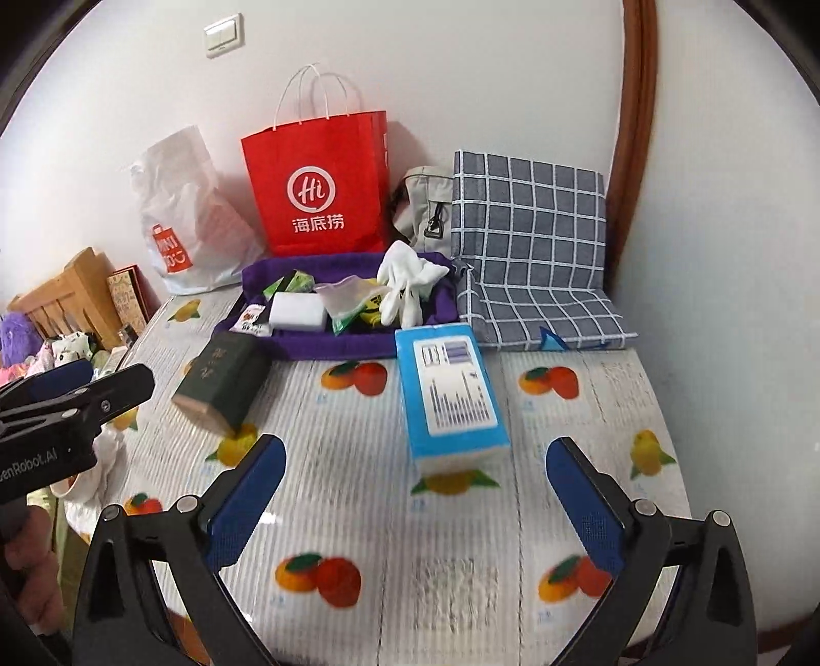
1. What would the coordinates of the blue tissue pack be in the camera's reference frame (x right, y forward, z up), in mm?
(36, 274, -72)
